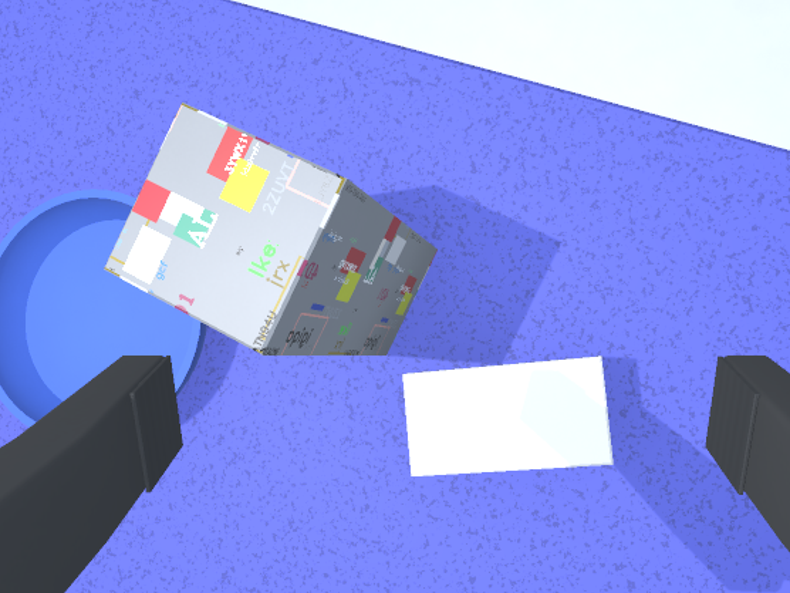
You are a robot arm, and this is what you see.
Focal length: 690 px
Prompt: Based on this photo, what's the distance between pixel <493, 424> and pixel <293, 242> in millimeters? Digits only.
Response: 107

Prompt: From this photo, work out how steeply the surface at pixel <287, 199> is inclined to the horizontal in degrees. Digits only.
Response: 0

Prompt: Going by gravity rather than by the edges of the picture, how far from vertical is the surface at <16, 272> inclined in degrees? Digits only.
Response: 24

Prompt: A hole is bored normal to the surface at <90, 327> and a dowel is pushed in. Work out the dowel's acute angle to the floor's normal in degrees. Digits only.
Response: 0

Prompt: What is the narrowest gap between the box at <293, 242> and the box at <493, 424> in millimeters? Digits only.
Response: 16

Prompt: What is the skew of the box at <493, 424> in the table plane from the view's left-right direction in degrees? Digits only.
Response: 5

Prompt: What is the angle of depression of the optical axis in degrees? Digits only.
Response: 74

